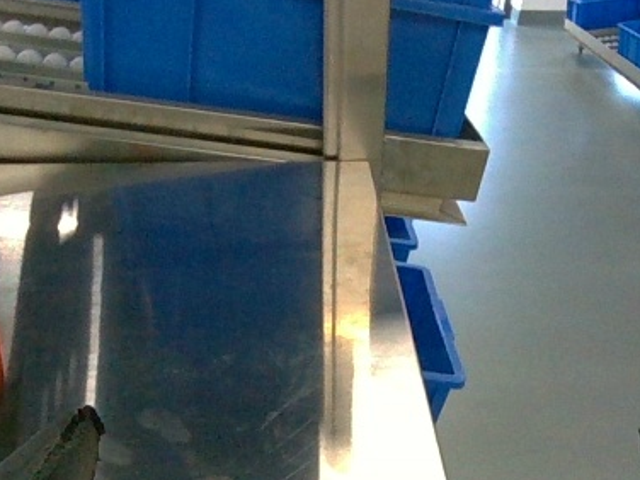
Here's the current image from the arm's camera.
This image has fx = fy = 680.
1. distance camera the point at (x=434, y=101)
81.6 centimeters
2. Which is at less depth: the point at (x=174, y=21) or the point at (x=259, y=409)?
The point at (x=259, y=409)
3. From where this photo was taken, how far away is the point at (x=383, y=196)?
84.9 centimeters
